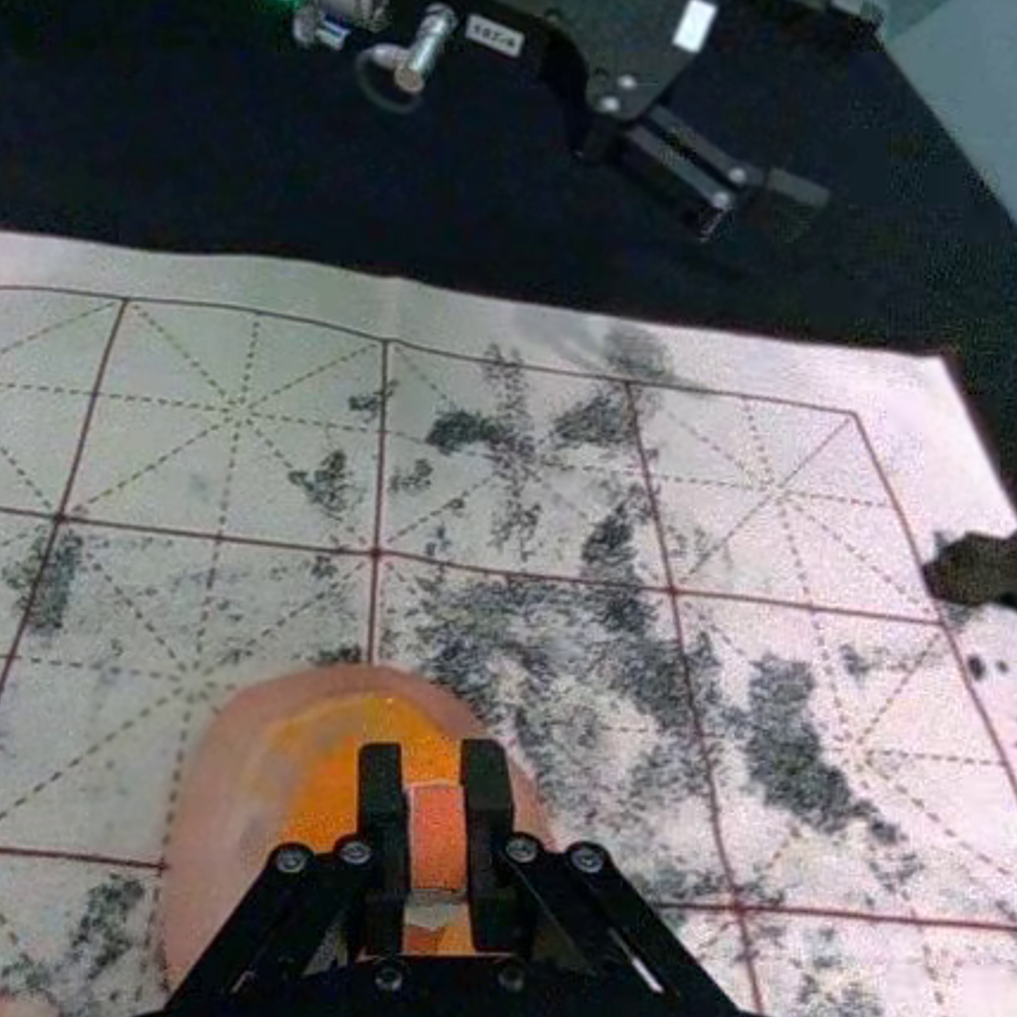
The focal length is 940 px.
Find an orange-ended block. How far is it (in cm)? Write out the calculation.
Pixel: (436, 804)
Opposite edges: (434, 782), (440, 889)
Size in the image = √((440 − 434)² + (889 − 782)²) = 107 px
True size ≈ 1.6 cm
Depth = focal length × true size ÷ size in the image = 940 × 1.6 ÷ 107 = 14.1 cm
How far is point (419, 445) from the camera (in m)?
0.330
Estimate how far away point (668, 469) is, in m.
0.342
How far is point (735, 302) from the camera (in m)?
0.417
